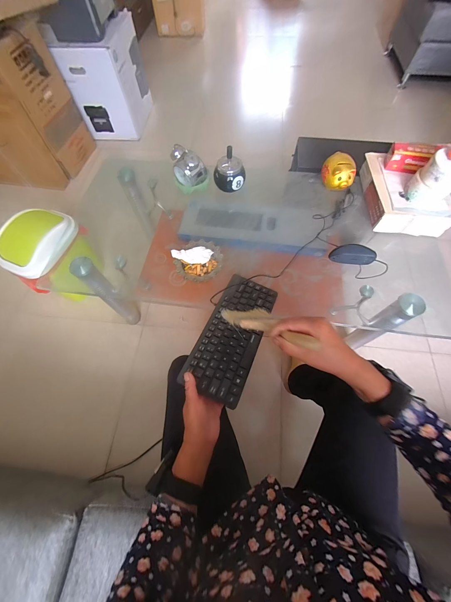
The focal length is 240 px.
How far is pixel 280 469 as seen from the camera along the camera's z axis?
0.805 m

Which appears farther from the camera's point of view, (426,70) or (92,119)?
(426,70)

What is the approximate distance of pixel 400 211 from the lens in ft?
2.071

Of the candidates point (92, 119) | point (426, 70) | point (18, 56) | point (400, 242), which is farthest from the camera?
point (426, 70)

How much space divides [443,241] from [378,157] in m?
0.825

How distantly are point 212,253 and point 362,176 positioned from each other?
0.577 metres

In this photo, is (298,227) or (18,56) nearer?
(298,227)

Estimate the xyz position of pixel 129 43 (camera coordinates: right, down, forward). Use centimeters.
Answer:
(-57.8, -155.1, 142.2)

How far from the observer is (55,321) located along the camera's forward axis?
104.3 cm

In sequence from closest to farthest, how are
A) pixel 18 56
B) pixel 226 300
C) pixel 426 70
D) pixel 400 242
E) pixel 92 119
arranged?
pixel 226 300 → pixel 400 242 → pixel 18 56 → pixel 92 119 → pixel 426 70

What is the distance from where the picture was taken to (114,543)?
426mm

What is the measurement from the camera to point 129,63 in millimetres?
1443

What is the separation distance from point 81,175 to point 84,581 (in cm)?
180.2

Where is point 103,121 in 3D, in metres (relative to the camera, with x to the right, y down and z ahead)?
(-0.790, -1.159, 1.527)

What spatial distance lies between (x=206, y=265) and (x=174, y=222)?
1.220ft

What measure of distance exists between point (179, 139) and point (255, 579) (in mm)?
1978

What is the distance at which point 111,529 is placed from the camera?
0.436 metres

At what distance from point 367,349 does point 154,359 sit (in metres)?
0.858

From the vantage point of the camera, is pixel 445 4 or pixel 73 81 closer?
pixel 73 81

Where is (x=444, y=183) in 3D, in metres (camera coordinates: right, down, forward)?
(0.547, -0.293, 0.590)

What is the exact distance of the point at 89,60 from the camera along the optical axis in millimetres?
1286

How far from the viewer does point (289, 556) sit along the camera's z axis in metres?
0.221

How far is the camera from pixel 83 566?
1.349 ft
